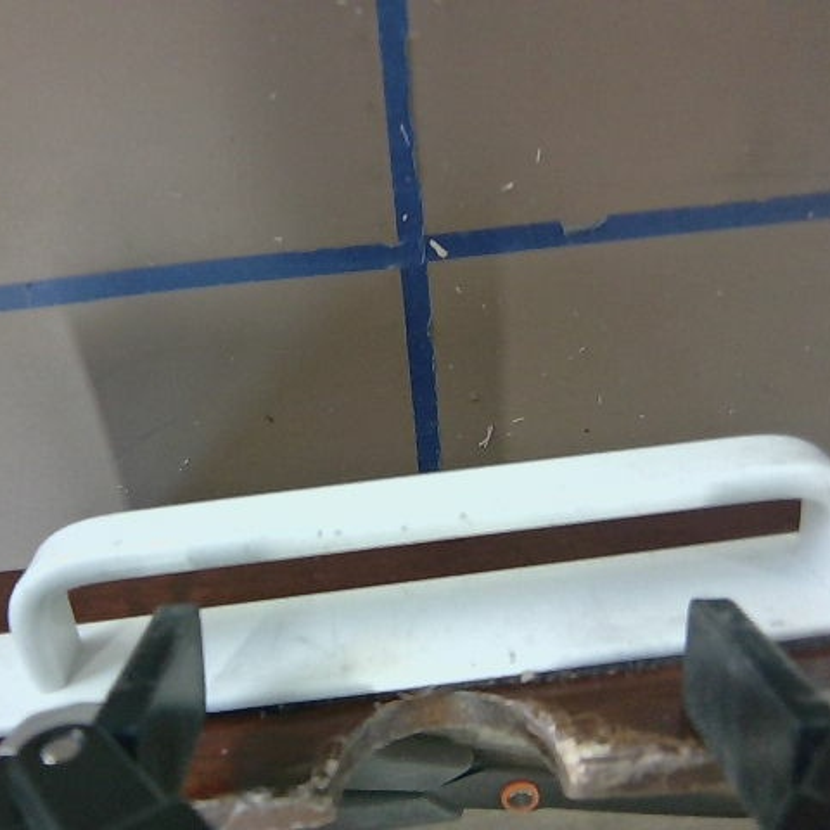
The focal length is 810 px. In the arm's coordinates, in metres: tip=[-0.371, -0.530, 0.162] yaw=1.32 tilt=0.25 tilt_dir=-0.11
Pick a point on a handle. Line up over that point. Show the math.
Handle: at (754, 467)
Spot straight below the gripper: (407, 326)
Error right in the picture ≈ 0.071 m
Error up in the picture ≈ 0.014 m (as if seen from straight overhead; perspective puts the point's pixel below the landing spot)
Picture right, in the arm's axes = (cos(yaw), sin(yaw)) = (cos(1.32), sin(1.32)) = (0.248, 0.969)
Picture up, in the arm's axes = (-sin(yaw), cos(yaw)) = (-0.969, 0.248)
Move = error right × picture right + error up × picture up = 0.071 × (0.248, 0.969) + 0.014 × (-0.969, 0.248) = (0.004, 0.072) m
New position = tip + move = (-0.371, -0.530) + (0.004, 0.072) = (-0.367, -0.458) m
Distance to move = √(0.004² + 0.072²) = 0.072 m
Lined up to begin with (within 0.02 m)? 0.072 ≥ 0.02, so no
